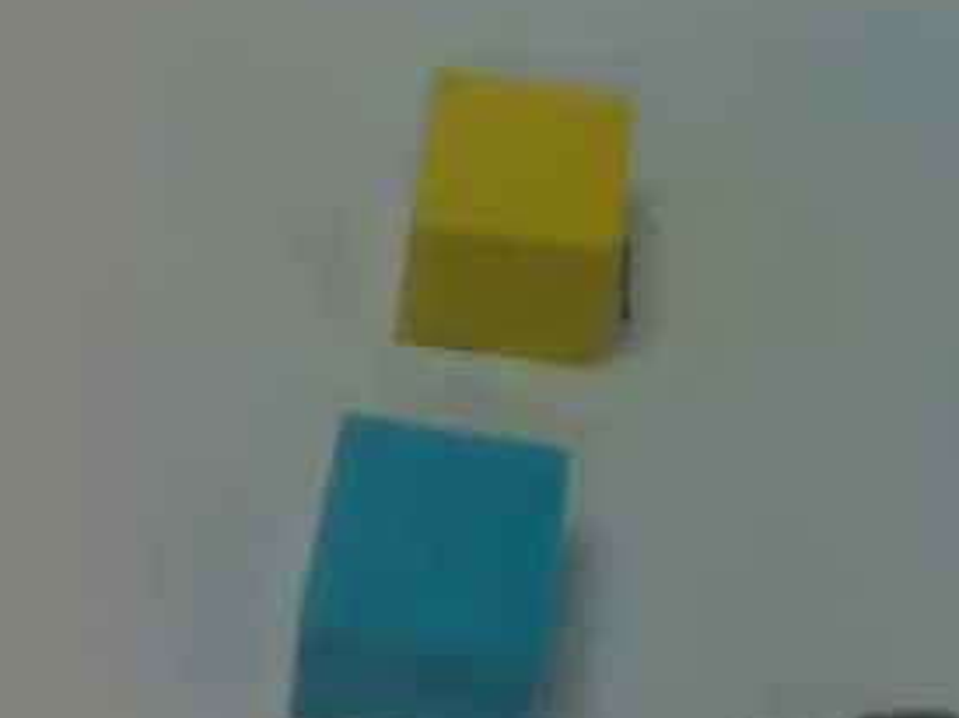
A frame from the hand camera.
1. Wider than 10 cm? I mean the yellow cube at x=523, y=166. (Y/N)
N
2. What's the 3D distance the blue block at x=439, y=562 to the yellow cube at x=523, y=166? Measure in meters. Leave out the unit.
0.086
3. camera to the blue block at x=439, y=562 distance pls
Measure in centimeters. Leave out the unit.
35.4
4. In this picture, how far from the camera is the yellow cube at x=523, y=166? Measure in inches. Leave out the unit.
15.9
